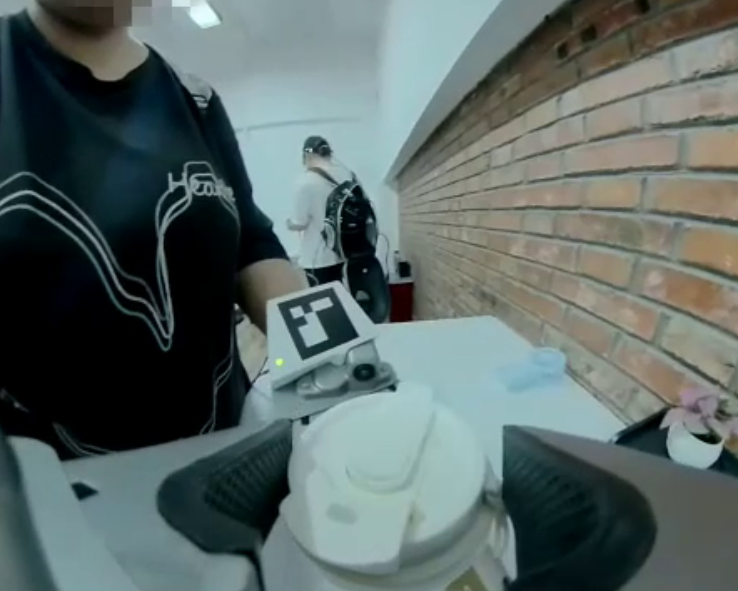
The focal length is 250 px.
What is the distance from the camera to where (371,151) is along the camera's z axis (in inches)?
94.50

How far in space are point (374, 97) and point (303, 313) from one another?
2.94m

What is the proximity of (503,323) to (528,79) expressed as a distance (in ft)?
2.01

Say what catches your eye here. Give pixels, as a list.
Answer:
- white flip-top lid (384, 489)

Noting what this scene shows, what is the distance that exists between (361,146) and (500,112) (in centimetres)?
218.6

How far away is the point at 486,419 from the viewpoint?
324mm

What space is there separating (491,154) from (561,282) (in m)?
0.44

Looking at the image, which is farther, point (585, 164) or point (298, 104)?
point (298, 104)

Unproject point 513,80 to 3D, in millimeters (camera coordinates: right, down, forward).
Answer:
(336, -529, 442)

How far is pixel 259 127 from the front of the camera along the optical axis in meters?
2.36

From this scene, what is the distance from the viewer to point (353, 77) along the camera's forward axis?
2.24 meters

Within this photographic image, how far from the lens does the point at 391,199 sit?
2481 mm

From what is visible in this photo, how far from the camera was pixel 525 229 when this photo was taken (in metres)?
0.51

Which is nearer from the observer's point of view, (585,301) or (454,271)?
(585,301)

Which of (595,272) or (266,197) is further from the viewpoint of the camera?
(266,197)

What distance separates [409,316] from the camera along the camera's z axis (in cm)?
197.4

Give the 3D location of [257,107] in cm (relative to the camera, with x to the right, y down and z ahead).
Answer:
(-125.4, -202.8, 230.5)

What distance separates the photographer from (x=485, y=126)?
625mm
